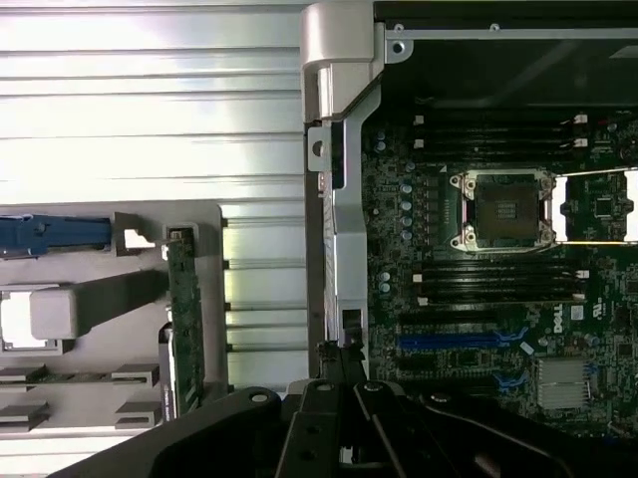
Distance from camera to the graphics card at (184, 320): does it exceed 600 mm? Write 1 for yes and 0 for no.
0
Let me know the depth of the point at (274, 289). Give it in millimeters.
It's about 372 mm away.
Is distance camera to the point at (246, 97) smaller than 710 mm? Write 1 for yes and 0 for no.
1
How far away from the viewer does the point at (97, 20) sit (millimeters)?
Around 360 mm.
